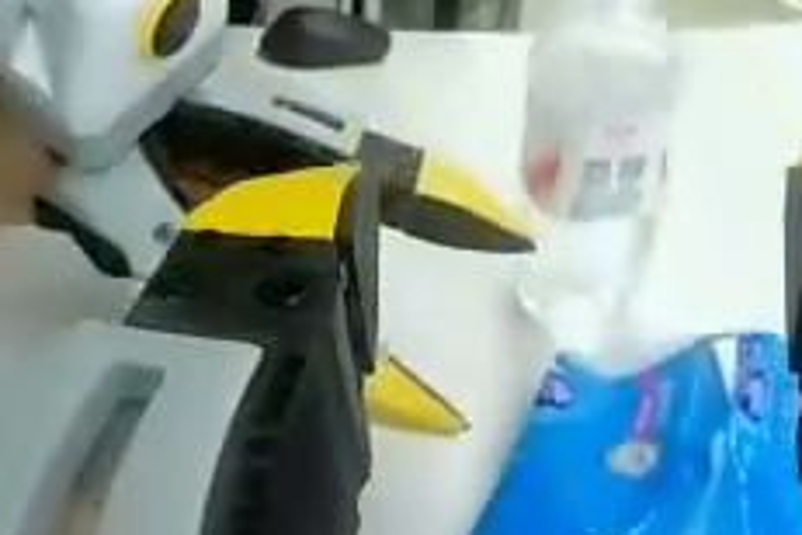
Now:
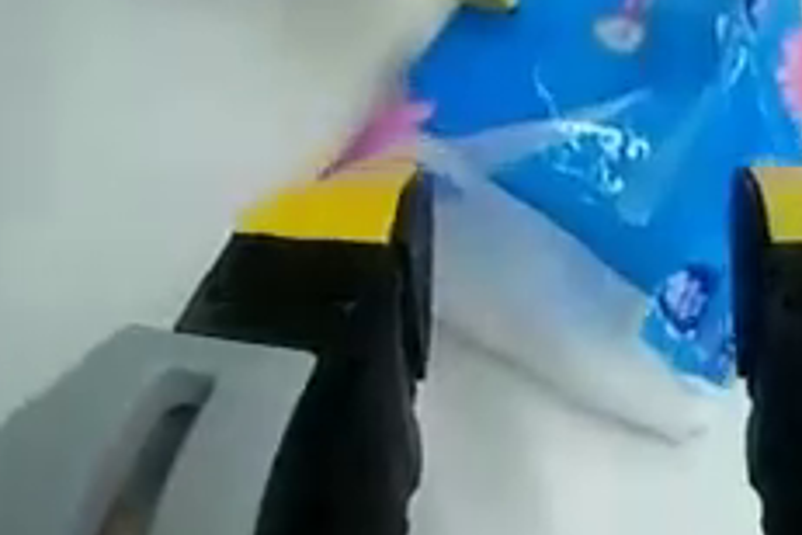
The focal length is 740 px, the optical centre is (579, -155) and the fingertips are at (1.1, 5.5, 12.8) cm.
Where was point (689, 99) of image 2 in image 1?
[698, 505]
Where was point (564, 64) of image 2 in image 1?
[591, 496]
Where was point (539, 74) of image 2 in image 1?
[581, 514]
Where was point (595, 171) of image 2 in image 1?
out of view
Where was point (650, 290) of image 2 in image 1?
out of view
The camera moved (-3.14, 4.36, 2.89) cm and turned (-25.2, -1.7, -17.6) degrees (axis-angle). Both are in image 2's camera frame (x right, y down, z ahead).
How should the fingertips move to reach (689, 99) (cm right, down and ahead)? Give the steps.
In image 1: (698, 505)
Lens distortion: too large to triangulate
Estimated depth ≈ 16.5 cm
Right of the camera ≈ 2.6 cm
Down from the camera ≈ 6.0 cm
Offset = (right, down, depth) - fingertips = (2.6, 6.0, 16.5) - (1.1, 5.5, 12.8) = (1.5, 0.5, 3.7) cm
Between the fingers? no
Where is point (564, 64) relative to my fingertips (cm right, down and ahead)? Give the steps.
In image 1: (591, 496)
Lens distortion: too large to triangulate
Estimated depth ≈ 17.7 cm
Right of the camera ≈ -0.4 cm
Down from the camera ≈ 5.4 cm
Offset = (right, down, depth) - fingertips = (-0.4, 5.4, 17.7) - (1.1, 5.5, 12.8) = (-1.5, -0.1, 4.9) cm
Between the fingers? no
